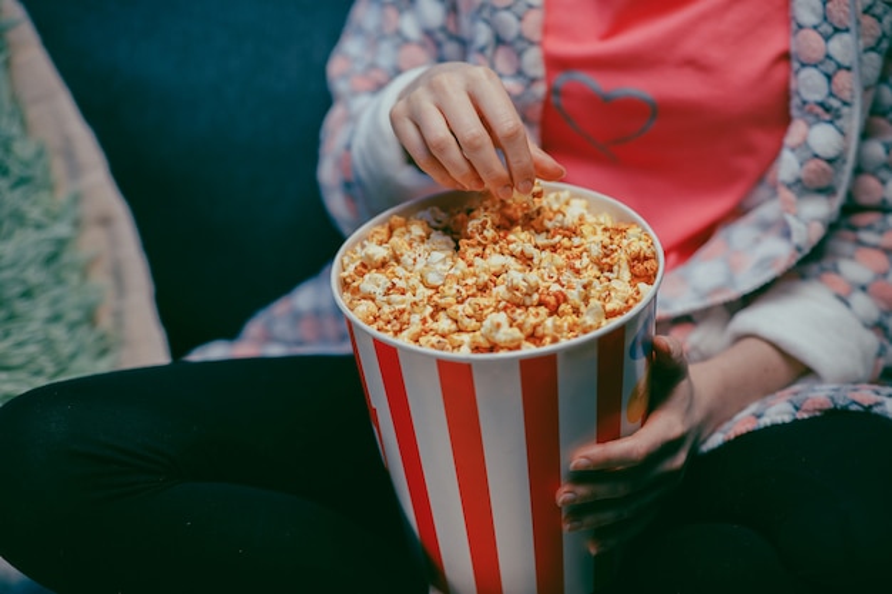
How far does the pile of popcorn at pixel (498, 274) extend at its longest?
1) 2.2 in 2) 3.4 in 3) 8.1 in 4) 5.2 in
3) 8.1 in
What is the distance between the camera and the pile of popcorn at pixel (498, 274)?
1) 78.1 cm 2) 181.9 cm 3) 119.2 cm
1) 78.1 cm
